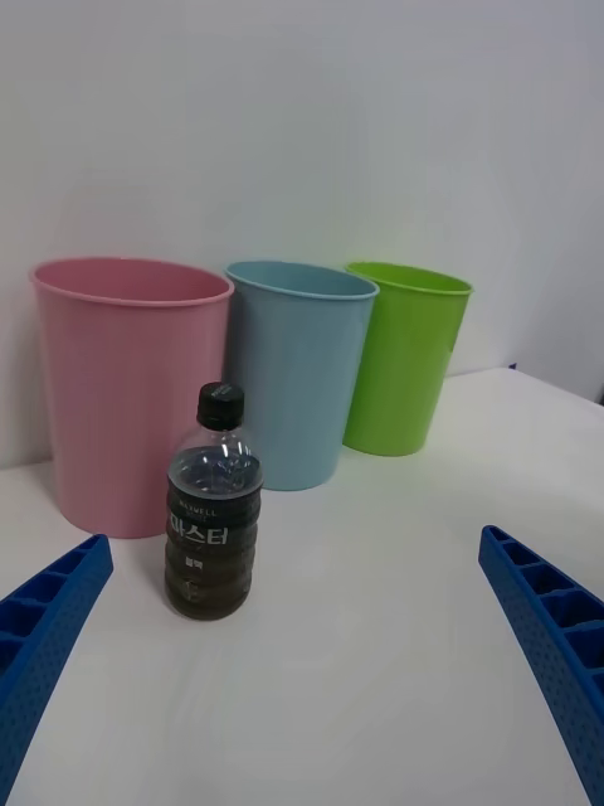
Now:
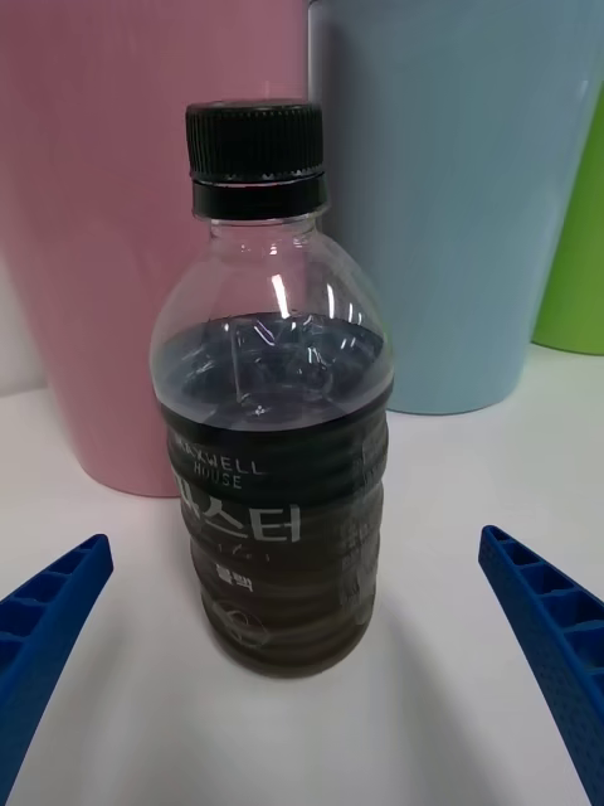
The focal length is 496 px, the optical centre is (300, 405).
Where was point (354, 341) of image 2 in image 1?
[249, 463]
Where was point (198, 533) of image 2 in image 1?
[179, 543]
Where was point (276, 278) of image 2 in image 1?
[223, 445]
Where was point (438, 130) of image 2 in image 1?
[288, 350]
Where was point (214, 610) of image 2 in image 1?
[177, 584]
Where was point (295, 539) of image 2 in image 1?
[223, 543]
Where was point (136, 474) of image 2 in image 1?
[113, 524]
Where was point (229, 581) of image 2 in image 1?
[191, 565]
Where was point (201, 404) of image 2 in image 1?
[191, 487]
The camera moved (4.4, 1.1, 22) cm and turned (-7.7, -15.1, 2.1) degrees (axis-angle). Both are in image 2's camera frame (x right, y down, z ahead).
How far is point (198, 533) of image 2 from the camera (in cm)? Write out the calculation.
In image 1: (179, 543)
Lens distortion: small
Corrected for the turn = (179, 543) rotated by (7.7, 15.1, -2.1) degrees = (317, 472)
Parallax in x = 317 − 198 = 119 px
Pixels from centre = 317 − 300 = 17 px
Depth = (focal length × move right − pixels from centre × move ahead) ÷ parallax = (496 × 4.4 − 17 × 22) ÷ 119 = (2182.4 − 374) ÷ 119 = 1808.4 ÷ 119 = 15.2 cm
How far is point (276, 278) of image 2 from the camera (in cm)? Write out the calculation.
In image 1: (223, 445)
Lens distortion: small
Corrected for the turn = (223, 445) rotated by (7.7, 15.1, -2.1) degrees = (355, 378)
Parallax in y = 378 − 278 = 100 px
Pixels from centre = 378 − 405 = -27 px
Depth = (focal length × move down − pixels from centre × move ahead) ÷ parallax = (496 × 1.1 − (-27) × 22) ÷ 100 = (545.6 − (-594)) ÷ 100 = 1139.6 ÷ 100 = 11.4 cm
